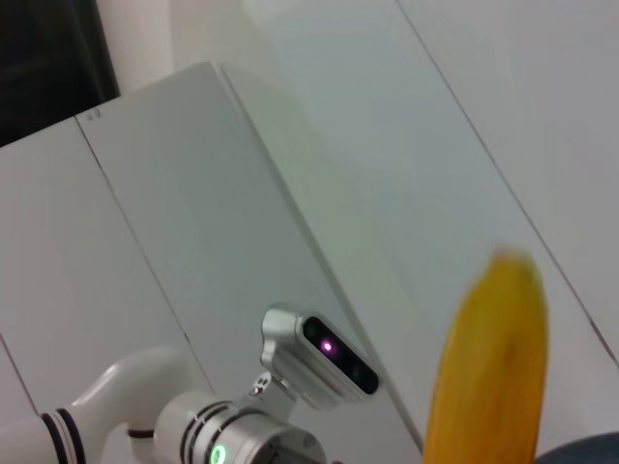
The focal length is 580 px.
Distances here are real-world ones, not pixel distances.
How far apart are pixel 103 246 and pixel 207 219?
23.6 cm

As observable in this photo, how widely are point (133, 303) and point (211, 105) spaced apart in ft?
1.605

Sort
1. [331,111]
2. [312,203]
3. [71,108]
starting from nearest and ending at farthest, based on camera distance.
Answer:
[331,111] < [312,203] < [71,108]

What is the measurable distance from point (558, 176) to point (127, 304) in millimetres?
1012

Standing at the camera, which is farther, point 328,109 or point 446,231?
point 328,109

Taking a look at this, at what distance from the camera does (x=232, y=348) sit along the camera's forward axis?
4.332 feet

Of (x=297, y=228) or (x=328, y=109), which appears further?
(x=297, y=228)

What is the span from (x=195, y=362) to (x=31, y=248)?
17.30 inches

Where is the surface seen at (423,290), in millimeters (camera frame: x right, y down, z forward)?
(170, 89, 927)

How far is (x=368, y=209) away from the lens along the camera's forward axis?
0.972 meters

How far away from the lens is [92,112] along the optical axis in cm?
136.0

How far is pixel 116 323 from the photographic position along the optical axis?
1.306 metres

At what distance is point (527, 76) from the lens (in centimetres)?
54.7

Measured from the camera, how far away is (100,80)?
2803 millimetres

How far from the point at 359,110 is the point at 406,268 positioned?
0.266 metres

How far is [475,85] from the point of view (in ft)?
2.008

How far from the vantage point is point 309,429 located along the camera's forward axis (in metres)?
1.313

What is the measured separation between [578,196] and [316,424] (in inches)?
36.31

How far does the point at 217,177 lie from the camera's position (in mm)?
1363

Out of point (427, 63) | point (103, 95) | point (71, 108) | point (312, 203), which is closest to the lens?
point (427, 63)

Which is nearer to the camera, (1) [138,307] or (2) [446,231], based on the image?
(2) [446,231]

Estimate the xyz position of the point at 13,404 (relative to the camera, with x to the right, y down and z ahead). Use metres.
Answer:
(-0.644, 0.363, 1.257)

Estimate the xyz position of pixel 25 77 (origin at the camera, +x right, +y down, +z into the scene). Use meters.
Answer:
(-1.642, -0.886, 3.347)
